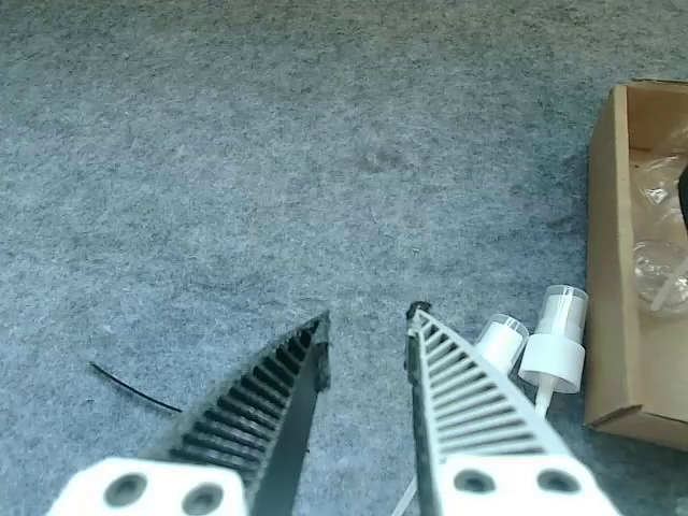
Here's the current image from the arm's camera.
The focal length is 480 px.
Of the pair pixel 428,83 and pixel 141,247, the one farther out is pixel 428,83.
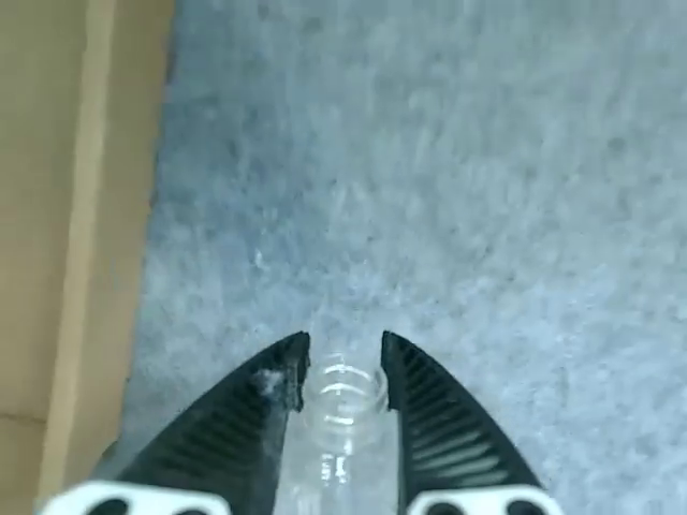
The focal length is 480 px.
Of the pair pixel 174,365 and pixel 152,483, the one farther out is pixel 174,365.
